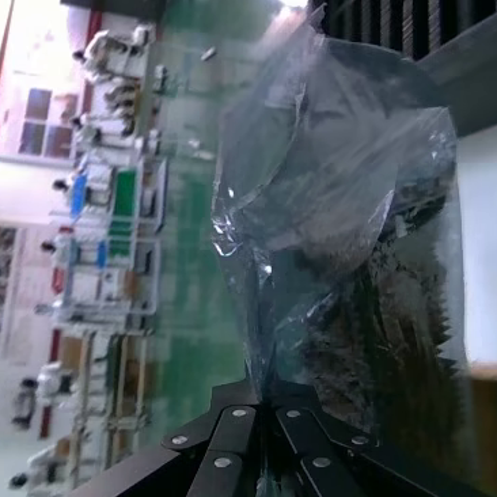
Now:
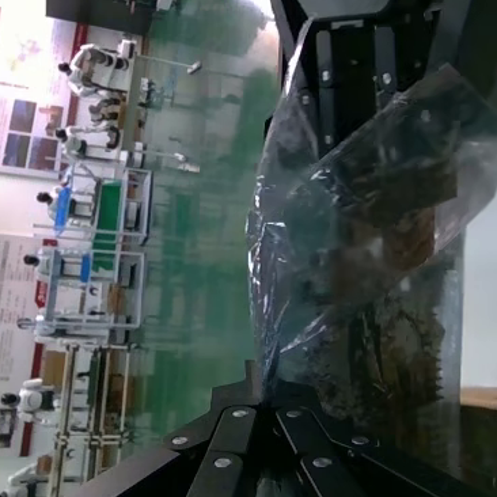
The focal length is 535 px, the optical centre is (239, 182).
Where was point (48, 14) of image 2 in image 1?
[62, 1]
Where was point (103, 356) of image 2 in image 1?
[120, 342]
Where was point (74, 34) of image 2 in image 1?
[88, 22]
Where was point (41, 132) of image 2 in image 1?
[56, 120]
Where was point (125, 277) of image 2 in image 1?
[141, 264]
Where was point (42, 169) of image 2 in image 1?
[58, 157]
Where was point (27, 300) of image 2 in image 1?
[45, 287]
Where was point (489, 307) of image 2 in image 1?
out of view
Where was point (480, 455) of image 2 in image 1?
out of view
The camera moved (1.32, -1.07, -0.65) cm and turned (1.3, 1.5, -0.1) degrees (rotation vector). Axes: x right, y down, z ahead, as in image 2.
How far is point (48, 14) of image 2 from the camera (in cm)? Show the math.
Same point in image 1: (62, 1)
Lens distortion: small
Corrected for the turn = (62, 1) rotated by (-1.3, -1.5, 0.1) degrees = (48, 13)
Disparity in y = 13 - 14 = -1 px, too small to triangulate
Depth: about 804.6 cm
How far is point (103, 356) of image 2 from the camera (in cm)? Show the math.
Same point in image 1: (120, 342)
Lens distortion: small
Corrected for the turn = (120, 342) rotated by (-1.3, -1.5, 0.1) degrees = (104, 356)
Disparity in x = 104 - 103 = 1 px, too small to triangulate
Depth: about 617.0 cm
